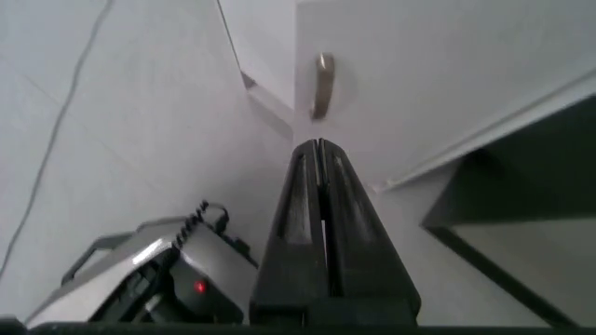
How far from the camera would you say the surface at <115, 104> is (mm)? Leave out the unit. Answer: 1003
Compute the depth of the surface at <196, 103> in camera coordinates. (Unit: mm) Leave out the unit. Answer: 982
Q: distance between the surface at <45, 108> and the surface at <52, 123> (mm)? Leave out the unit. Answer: 63
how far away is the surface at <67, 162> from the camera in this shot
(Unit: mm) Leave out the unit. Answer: 991
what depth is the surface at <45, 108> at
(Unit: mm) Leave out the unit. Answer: 1023
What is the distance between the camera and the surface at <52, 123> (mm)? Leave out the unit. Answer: 1013
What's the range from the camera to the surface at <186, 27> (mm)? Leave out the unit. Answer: 1040
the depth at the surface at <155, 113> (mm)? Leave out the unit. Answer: 982
